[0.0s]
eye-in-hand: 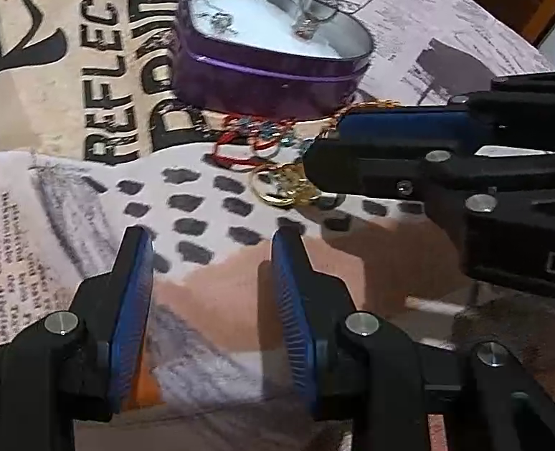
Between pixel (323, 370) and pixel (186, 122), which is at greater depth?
pixel (186, 122)
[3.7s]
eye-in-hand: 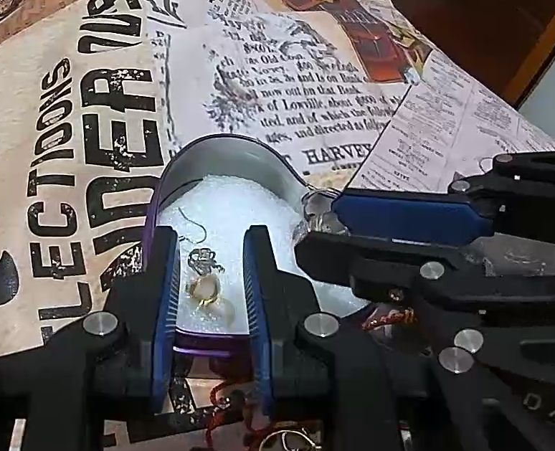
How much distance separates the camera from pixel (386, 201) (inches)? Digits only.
6.0
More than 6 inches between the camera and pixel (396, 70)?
Yes.
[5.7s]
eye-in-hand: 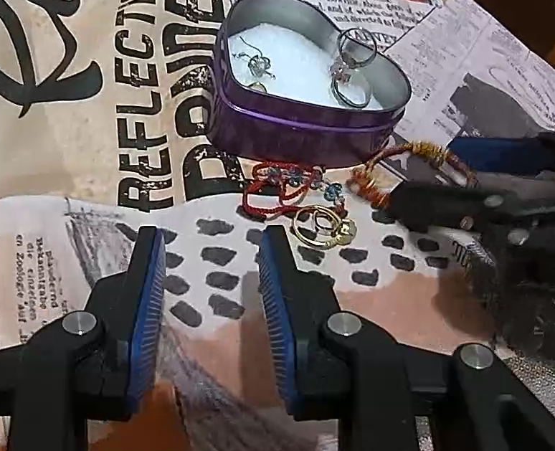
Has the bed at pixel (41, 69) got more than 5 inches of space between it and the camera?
Yes.
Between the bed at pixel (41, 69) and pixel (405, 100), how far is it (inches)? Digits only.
7.5
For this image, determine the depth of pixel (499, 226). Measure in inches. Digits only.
5.5
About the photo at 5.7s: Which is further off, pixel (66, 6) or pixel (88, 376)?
pixel (66, 6)
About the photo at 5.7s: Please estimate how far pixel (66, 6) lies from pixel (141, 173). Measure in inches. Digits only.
5.6
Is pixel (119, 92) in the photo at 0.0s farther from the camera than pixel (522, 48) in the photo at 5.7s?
No.
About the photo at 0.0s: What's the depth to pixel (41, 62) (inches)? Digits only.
6.9
